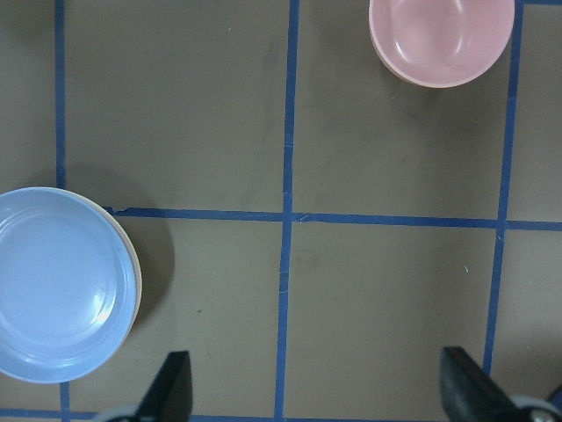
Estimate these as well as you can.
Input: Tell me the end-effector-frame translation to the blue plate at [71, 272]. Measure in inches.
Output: left by 9.6 inches, down by 1.6 inches, forward by 11.1 inches
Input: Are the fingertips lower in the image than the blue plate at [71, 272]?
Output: yep
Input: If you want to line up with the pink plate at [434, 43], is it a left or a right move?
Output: right
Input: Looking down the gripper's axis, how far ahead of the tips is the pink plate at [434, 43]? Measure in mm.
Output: 294 millimeters
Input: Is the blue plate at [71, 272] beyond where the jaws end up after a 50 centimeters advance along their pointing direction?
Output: nope
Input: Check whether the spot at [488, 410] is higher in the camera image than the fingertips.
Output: nope
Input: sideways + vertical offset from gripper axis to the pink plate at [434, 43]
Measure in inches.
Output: right by 5.8 inches, up by 8.0 inches
